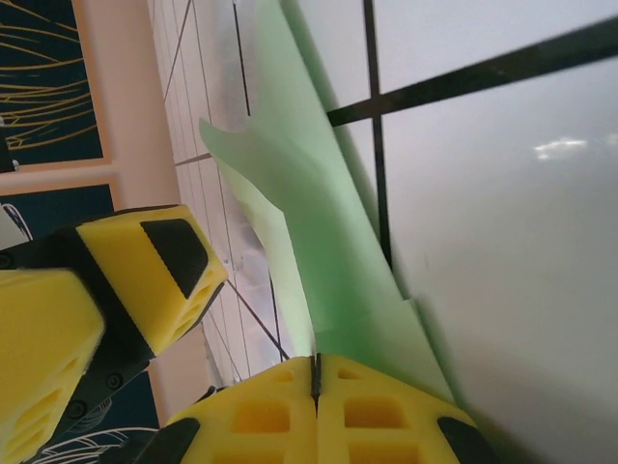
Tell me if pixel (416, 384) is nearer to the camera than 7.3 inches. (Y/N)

Y.

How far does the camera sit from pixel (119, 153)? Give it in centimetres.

Approximately 62.9 centimetres.

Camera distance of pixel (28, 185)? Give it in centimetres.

Pixel (28, 185) sits about 59.3 centimetres away.

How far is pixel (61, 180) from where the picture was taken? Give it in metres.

The camera is 0.608 metres from pixel (61, 180).

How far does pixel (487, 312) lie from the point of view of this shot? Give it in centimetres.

Somewhere near 6.0 centimetres.

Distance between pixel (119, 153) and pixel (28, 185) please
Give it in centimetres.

Straight line: 14.3 centimetres.

